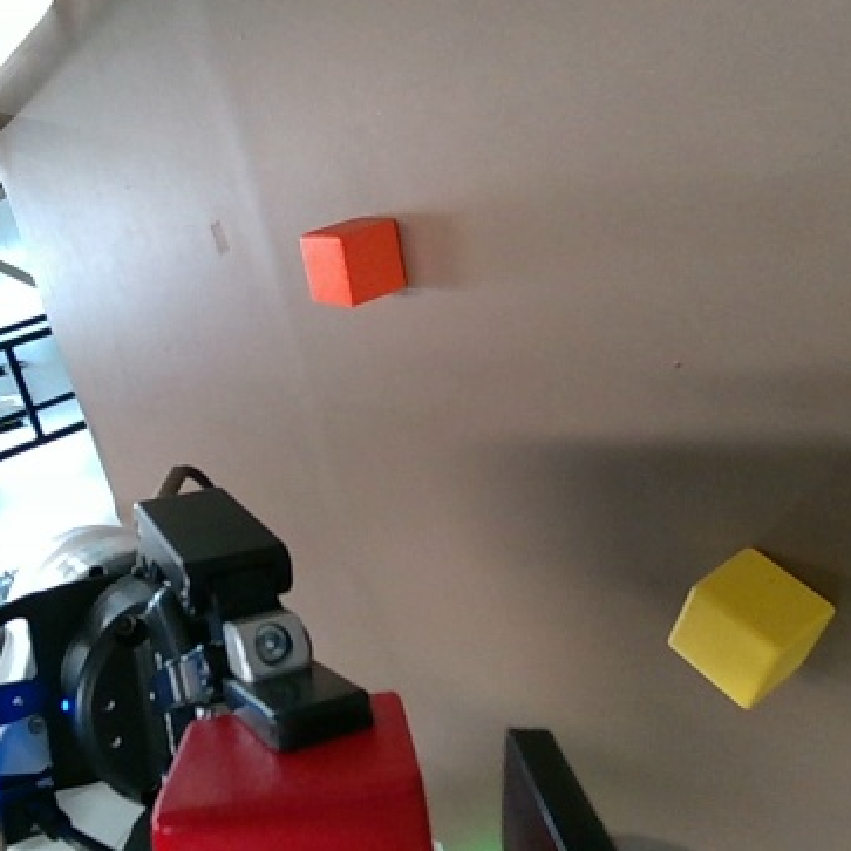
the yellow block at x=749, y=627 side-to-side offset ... 225 millimeters right
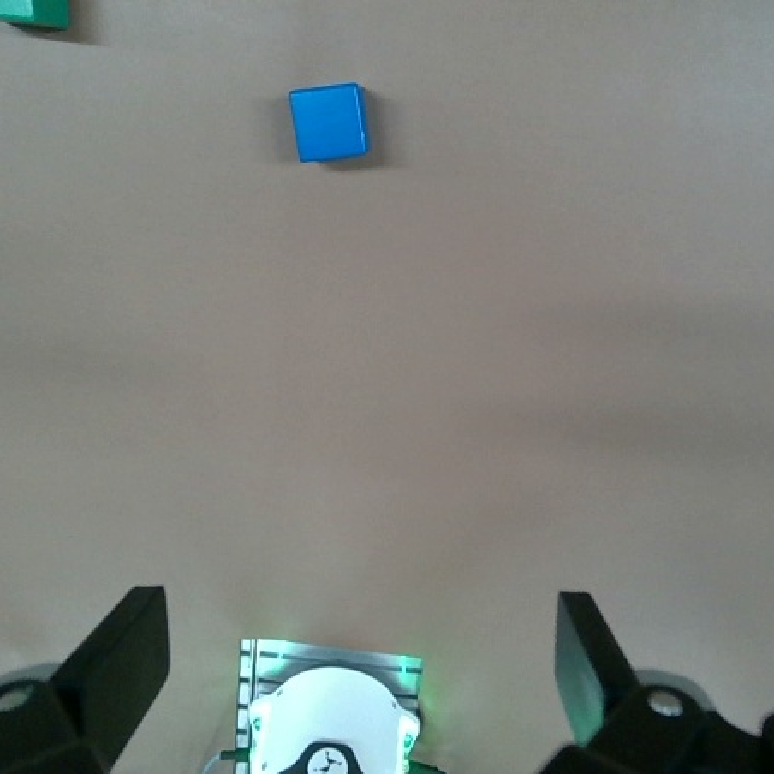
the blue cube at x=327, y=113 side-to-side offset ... 47 millimeters left
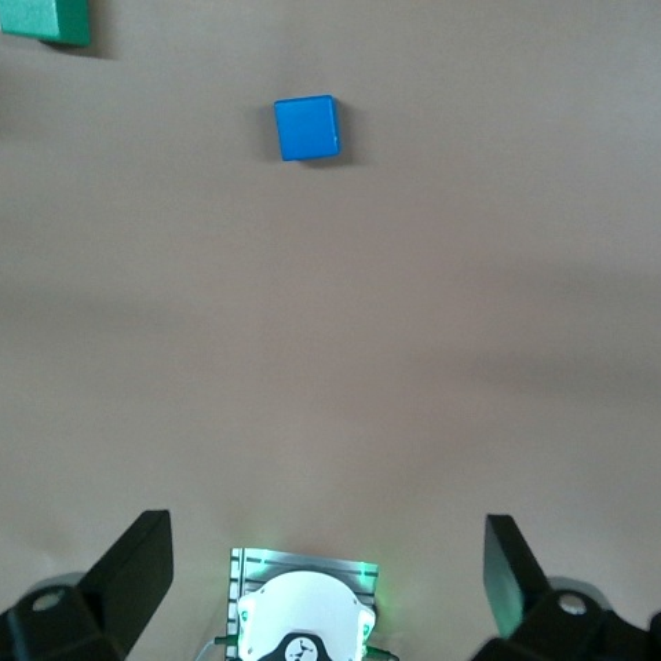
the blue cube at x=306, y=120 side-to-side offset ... 40 millimeters left
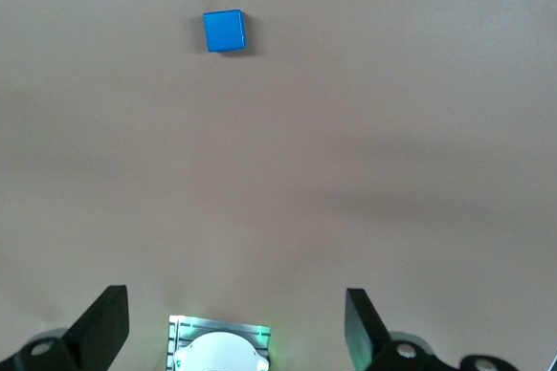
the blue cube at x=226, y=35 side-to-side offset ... 38 millimeters left
